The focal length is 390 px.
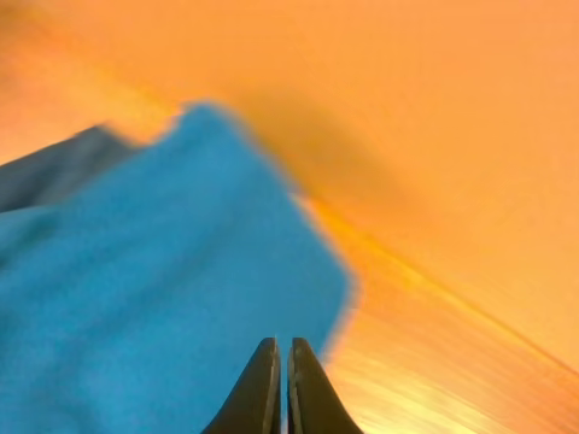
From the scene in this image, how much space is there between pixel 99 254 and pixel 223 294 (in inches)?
2.99

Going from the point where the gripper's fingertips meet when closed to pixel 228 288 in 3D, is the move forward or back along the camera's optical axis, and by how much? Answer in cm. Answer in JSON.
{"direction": "forward", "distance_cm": 15.2}

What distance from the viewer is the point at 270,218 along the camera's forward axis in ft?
0.895

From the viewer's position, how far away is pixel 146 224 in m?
0.236

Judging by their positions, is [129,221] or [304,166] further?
[304,166]

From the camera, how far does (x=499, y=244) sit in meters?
0.436

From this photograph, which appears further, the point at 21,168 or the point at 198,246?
the point at 21,168

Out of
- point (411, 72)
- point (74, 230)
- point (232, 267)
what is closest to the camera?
point (74, 230)

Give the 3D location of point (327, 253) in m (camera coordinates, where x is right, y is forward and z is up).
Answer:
(0.030, 0.313, -0.029)

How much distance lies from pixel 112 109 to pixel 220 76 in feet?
0.397

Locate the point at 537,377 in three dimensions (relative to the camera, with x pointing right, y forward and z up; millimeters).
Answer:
(372, 583, -242)

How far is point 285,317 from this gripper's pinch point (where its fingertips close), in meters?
0.172

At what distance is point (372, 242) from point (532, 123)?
0.834ft

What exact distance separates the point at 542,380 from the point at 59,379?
2.146 feet

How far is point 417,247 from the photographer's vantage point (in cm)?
50.2

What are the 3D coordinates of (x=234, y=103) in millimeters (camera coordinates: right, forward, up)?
(-57, 407, 119)

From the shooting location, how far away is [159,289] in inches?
8.97

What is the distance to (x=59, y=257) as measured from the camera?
0.216m

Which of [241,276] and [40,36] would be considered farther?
[40,36]

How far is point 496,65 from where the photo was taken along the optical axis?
0.276 metres

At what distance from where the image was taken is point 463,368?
1.703 feet

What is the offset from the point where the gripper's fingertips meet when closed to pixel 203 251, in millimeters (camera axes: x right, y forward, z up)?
(-52, 149, 13)

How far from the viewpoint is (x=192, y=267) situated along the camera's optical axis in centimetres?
23.9

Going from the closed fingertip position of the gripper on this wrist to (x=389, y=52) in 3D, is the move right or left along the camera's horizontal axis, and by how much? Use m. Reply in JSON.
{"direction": "right", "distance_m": 0.077}

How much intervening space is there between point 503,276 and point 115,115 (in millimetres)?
490

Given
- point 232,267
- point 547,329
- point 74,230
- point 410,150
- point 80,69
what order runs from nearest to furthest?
1. point 74,230
2. point 232,267
3. point 410,150
4. point 80,69
5. point 547,329

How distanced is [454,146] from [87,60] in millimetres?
380
